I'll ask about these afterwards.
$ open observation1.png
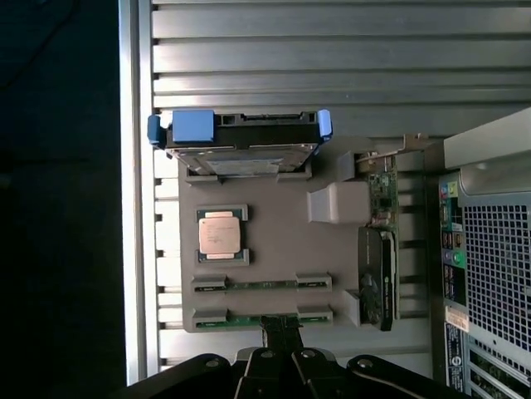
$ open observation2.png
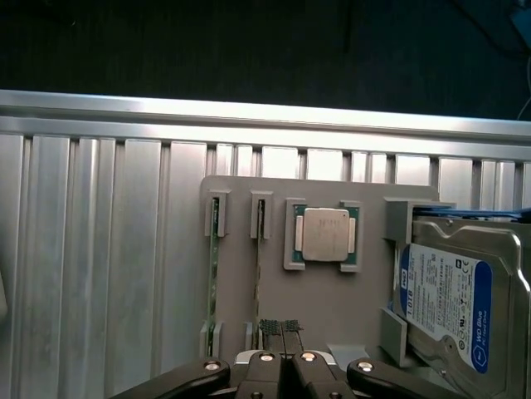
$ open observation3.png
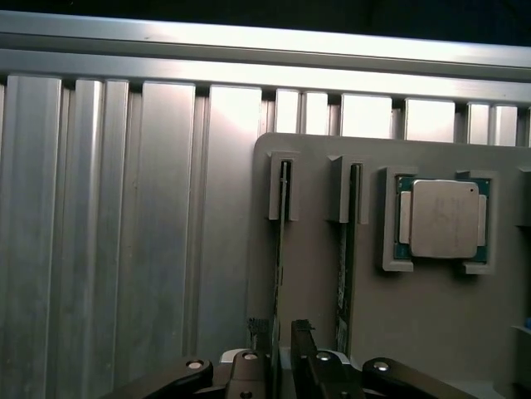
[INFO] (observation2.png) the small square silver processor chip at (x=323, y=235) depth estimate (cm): 26.7
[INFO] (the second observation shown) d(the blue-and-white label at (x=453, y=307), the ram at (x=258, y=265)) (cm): 14.1
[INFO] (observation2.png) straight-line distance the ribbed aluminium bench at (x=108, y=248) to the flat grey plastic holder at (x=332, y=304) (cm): 19.7
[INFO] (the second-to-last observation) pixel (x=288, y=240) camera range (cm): 27.1
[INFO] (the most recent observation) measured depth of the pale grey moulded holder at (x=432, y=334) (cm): 19.0
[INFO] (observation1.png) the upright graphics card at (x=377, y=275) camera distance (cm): 29.6
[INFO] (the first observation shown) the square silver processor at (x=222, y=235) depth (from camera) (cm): 34.5
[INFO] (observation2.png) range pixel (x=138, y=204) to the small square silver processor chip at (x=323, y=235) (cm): 15.9
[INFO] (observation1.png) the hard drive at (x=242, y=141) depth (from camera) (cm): 21.4
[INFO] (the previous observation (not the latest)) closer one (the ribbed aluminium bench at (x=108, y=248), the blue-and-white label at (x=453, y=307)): blue-and-white label
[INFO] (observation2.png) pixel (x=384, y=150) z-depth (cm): 29.0
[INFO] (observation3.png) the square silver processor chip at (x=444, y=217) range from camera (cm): 17.8
